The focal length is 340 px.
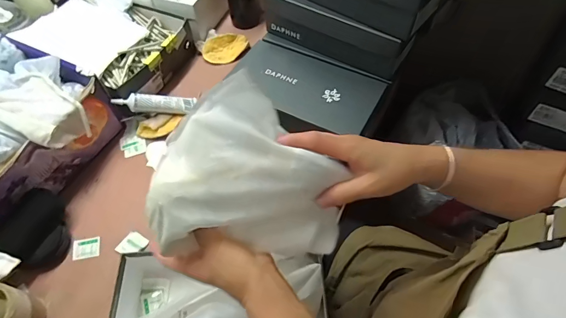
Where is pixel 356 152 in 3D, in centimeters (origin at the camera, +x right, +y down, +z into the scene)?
(7.6, -0.7, 35.3)

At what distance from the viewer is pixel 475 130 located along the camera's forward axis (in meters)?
0.867

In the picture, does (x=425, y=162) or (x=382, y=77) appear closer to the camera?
(x=425, y=162)

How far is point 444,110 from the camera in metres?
0.869

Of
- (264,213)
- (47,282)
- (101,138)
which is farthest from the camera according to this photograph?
(101,138)

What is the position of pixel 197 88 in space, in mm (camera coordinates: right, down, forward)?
(-206, -171, 825)

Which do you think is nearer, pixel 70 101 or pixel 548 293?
pixel 548 293

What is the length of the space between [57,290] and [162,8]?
0.638 meters

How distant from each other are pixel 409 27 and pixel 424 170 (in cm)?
29.8

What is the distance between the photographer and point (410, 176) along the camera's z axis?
0.356 m

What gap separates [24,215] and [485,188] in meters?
0.691

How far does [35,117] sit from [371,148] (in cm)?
54.2

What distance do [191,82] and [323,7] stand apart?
0.368m

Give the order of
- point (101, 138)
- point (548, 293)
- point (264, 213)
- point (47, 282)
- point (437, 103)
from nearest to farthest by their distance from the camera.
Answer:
point (548, 293)
point (264, 213)
point (47, 282)
point (101, 138)
point (437, 103)

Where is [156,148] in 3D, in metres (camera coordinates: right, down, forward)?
(-0.260, -0.021, 0.703)

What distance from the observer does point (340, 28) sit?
25.13 inches

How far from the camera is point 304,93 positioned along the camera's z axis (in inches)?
26.08

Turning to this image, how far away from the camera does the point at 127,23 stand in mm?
801

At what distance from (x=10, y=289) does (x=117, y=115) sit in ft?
1.179

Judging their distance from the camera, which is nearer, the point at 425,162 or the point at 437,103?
the point at 425,162

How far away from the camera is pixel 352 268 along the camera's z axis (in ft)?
1.919

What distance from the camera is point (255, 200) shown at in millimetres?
342

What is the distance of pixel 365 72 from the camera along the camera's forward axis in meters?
0.674
